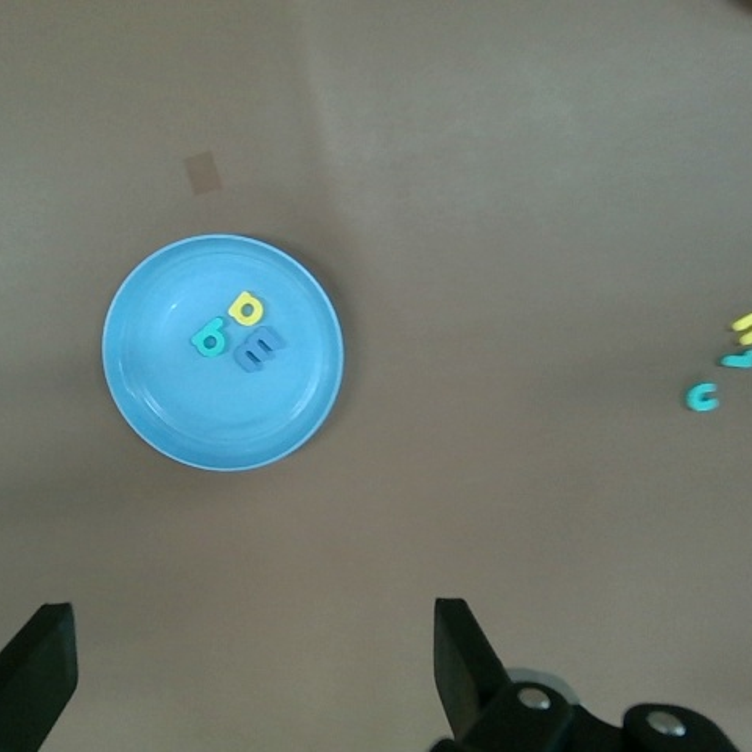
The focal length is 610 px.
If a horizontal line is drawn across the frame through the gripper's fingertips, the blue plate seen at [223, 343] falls above it.
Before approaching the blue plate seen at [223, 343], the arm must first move 5.2 cm left and 6.4 cm up.
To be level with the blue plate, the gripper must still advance 35.3 cm.
